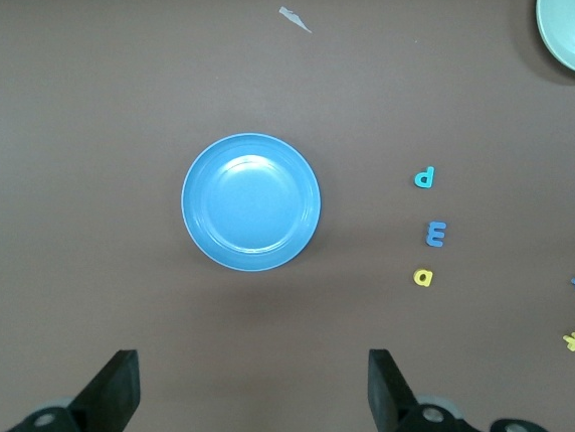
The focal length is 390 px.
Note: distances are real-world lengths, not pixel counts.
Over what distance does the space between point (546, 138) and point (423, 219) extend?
0.21 m

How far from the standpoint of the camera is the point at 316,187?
54.8 cm

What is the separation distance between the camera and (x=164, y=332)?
0.60 m

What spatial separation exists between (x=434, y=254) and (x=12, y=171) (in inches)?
25.38

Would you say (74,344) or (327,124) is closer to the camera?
(327,124)

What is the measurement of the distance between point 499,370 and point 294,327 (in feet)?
1.08

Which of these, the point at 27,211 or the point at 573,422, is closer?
the point at 27,211

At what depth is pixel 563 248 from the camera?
0.59m

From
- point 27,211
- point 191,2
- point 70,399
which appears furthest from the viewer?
point 70,399

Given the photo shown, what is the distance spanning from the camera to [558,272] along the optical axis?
1.945ft

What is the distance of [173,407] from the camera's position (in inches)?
24.43

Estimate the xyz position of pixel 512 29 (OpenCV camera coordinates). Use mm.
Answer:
(315, -261, 545)

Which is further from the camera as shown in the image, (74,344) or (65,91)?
(74,344)

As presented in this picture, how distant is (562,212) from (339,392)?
0.43 meters

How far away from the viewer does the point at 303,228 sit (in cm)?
56.7

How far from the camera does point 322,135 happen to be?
564 millimetres

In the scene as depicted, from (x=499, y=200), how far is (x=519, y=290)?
5.61 inches

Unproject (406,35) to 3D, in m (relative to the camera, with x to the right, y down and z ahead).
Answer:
(0.168, -0.254, 0.546)

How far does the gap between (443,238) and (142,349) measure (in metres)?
0.49

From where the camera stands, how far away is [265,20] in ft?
1.78

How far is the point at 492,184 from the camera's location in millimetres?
575

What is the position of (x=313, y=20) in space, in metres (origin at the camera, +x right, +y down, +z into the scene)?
(0.036, -0.274, 0.543)

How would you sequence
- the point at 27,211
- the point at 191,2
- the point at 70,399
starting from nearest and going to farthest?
1. the point at 191,2
2. the point at 27,211
3. the point at 70,399
